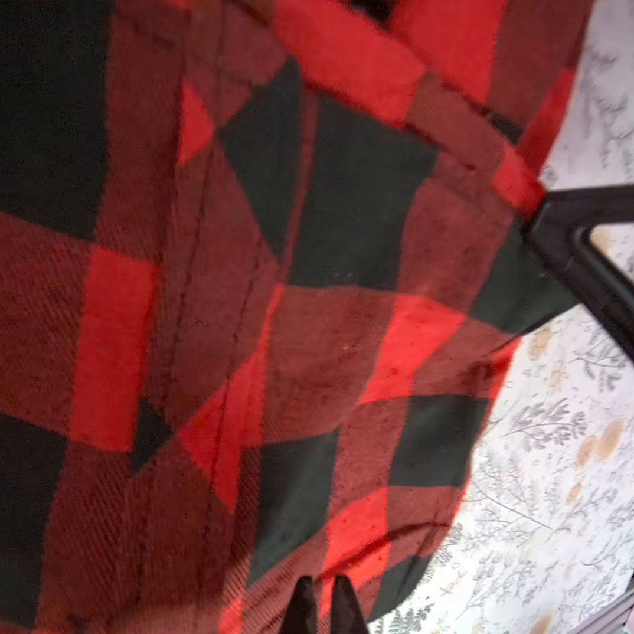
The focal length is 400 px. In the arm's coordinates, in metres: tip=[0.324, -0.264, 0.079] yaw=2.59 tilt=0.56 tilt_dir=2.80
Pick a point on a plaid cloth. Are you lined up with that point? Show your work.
Plaid cloth: pixel (162, 284)
Going straight down, the gripper lands at: (271, 520)
Error right in the picture ≈ -0.022 m
Error up in the picture ≈ 0.068 m
Picture right, in the arm's axes = (cos(yaw), sin(yaw)) = (cos(2.59), sin(2.59)) = (-0.852, 0.524)
Picture up, in the arm's axes = (-sin(yaw), cos(yaw)) = (-0.524, -0.852)
Move = error right * picture right + error up * picture up = -0.022 * (-0.852, 0.524) + 0.068 * (-0.524, -0.852) = (-0.017, -0.069) m
New position = tip + move = (0.324, -0.264) + (-0.017, -0.069) = (0.307, -0.333) m
Length of the move = sqrt((-0.017)^2 + (-0.069)^2) = 0.071 m
Lined up (within 0.02 m)? 0.071 >= 0.02, so no
